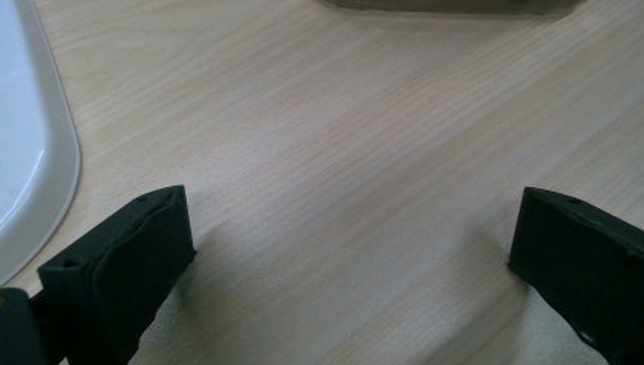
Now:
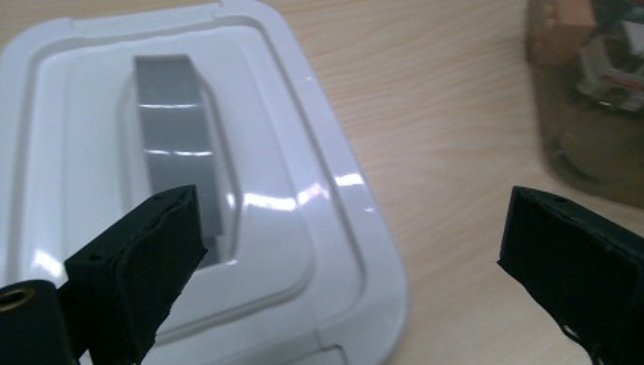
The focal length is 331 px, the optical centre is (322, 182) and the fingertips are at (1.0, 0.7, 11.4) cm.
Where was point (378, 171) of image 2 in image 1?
[81, 42]
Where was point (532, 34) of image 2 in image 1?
out of view
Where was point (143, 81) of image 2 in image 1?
out of view
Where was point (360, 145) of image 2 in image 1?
[62, 19]
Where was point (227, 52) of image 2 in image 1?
out of view
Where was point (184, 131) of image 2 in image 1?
out of view
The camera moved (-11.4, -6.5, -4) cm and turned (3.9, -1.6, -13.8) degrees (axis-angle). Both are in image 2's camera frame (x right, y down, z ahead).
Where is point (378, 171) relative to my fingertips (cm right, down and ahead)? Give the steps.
Same point in image 1: (81, 42)
Lens distortion: small
Corrected for the turn = (81, 42) rotated by (-3.9, 1.6, 13.8) degrees = (137, 21)
Shift in x = 137 − 378 = -241 px
Pixels from centre = 137 − 322 = -185 px
Depth = (focal length × move right − pixels from centre × move ahead) / shift = (331 × (-11.4) − (-185) × (-4)) / (-241) = (-3773.4 − 740) / (-241) = -4513.4 / (-241) = 18.7 cm
Right of the camera = (x − centre x) × depth / focal length = (378 − 322) × 18.7 / 331 = 3.2 cm
Down from the camera = (y − centre y) × depth / focal length = (171 − 182) × 18.7 / 331 = -0.6 cm
Offset = (right, down, depth) − fingertips = (3.2, -0.6, 18.7) − (1.0, 0.7, 11.4) = (2.2, -1.3, 7.3) cm
Between the fingers? no
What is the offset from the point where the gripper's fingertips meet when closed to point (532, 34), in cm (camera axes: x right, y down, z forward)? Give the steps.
Same point in image 1: out of view, so can't triangulate
Estimated depth ≈ 24.8 cm
Right of the camera ≈ 15.9 cm
Down from the camera ≈ -11.3 cm
Offset = (right, down, depth) − fingertips = (15.9, -11.3, 24.8) − (1.0, 0.7, 11.4) = (14.9, -12.0, 13.4) cm
Between the fingers? no
